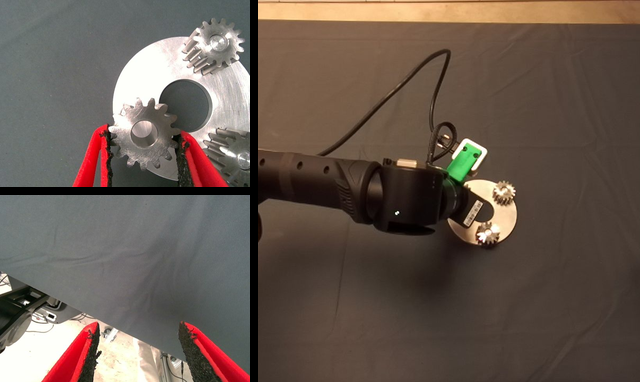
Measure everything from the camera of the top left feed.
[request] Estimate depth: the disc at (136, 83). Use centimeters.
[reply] Depth: 14.5 cm.
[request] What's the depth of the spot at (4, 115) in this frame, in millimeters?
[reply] About 148 mm.
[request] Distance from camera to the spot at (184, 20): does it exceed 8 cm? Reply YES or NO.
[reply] YES.
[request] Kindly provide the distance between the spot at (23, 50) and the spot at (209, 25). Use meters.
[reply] Estimated: 0.179 m.
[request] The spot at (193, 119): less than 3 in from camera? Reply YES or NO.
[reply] NO.
